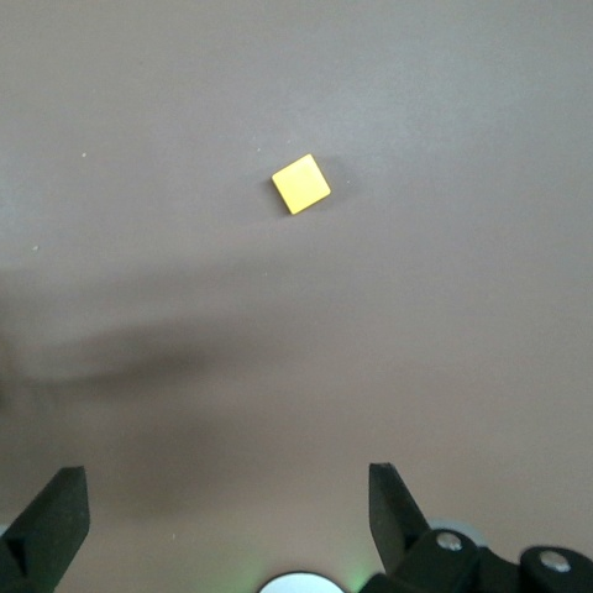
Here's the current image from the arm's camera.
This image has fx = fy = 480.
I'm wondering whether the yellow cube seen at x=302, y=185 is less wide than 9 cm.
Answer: yes
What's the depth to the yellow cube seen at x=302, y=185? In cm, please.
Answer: I'd estimate 54.3 cm.
